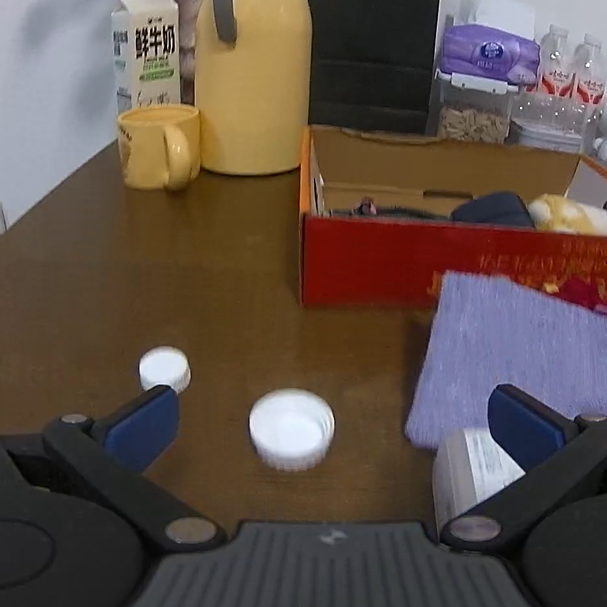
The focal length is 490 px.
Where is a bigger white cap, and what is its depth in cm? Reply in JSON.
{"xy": [291, 436], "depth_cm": 21.6}
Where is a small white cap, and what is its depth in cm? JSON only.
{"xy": [164, 369], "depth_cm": 25.7}
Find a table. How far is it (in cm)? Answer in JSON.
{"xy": [45, 290], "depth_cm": 33.0}
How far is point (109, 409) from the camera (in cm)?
23.9
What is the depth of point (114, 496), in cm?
6.5
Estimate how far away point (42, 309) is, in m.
0.309
